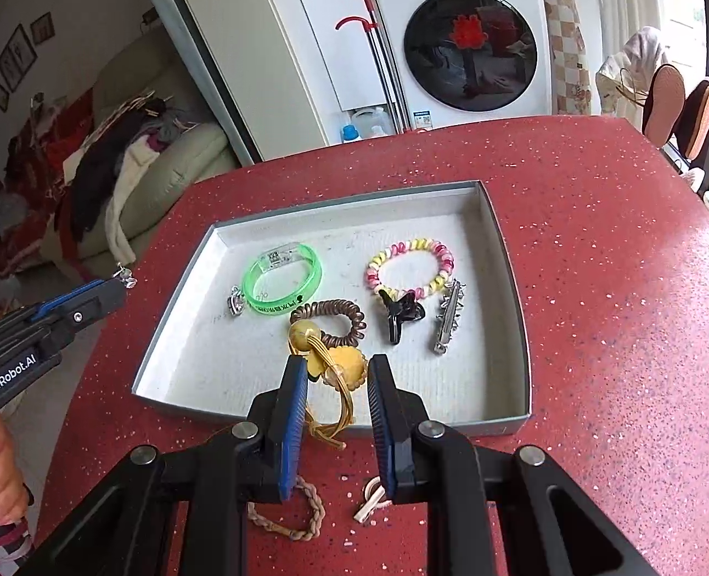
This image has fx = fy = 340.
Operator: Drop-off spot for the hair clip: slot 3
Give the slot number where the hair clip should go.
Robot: Slot 3
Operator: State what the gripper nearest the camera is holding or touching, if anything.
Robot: It appears to be holding a yellowish hair tie with cord loops and flat decorations between its jaws.
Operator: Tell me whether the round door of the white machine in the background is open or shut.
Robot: The round door is shut.
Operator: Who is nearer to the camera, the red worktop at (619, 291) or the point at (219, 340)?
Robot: the red worktop at (619, 291)
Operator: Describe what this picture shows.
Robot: A black gripper reaches toward a shallow white tray of bracelets, hair ties and clips on a speckled red table, with another gripper at the left and a room with a couch and a white front-loading machine behind.
